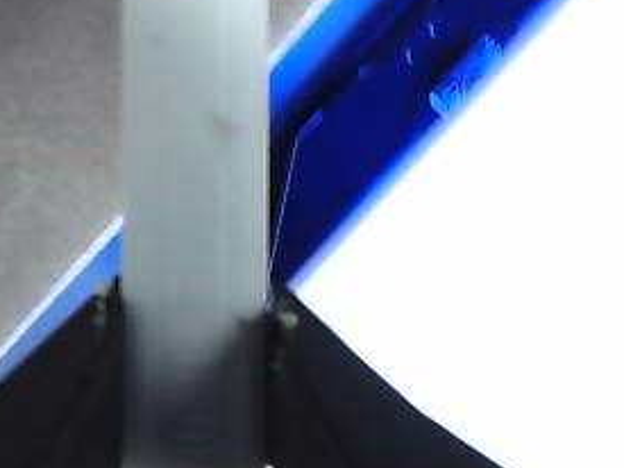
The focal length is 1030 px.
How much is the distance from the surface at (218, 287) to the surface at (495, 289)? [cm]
around 19 cm
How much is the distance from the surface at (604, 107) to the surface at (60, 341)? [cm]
around 21 cm
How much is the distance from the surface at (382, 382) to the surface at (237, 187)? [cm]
around 3 cm
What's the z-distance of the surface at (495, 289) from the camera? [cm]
around 29 cm
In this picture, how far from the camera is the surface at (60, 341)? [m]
around 0.11 m
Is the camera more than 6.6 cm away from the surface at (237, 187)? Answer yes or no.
yes
